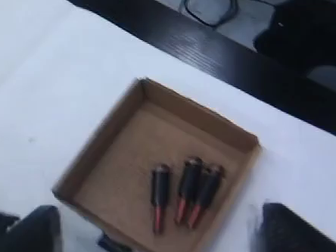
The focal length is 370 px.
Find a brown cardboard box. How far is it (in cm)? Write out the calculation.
Position in the image: (108, 162)
Opposite edges: (118, 240), (200, 104)
Size in the image = sqrt((200 - 118)^2 + (240 - 104)^2) = 159 px
Real size ≈ 15.8 cm
Depth = focal length * real size / size in the image = 370 * 15.8 / 159 = 36.8 cm
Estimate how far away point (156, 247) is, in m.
0.376
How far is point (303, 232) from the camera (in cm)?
9.6
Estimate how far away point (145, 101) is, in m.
0.432
